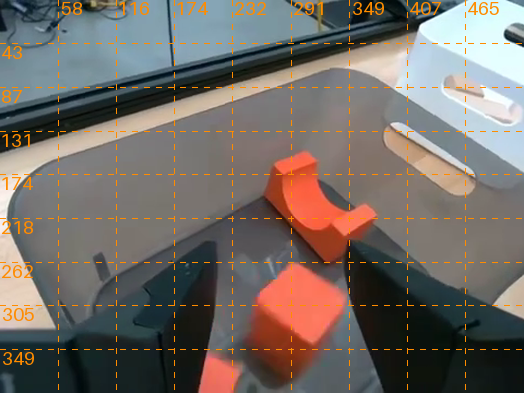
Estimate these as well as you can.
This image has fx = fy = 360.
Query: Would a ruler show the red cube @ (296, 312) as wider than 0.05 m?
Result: No
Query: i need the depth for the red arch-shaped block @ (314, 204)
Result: 0.215 m
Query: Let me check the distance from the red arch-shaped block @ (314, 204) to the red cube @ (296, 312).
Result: 0.083 m
